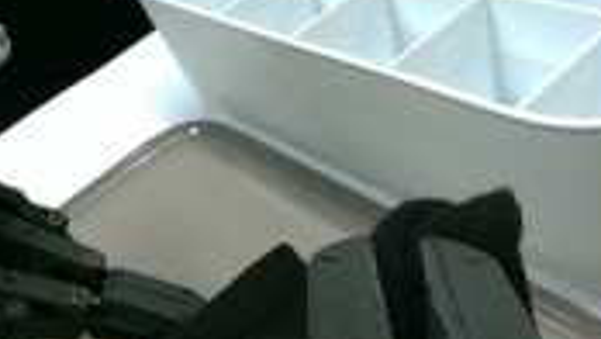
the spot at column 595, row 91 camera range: 26cm
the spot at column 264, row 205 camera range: 34cm
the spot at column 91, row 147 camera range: 44cm
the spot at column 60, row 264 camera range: 27cm
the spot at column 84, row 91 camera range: 50cm
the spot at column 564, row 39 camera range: 28cm
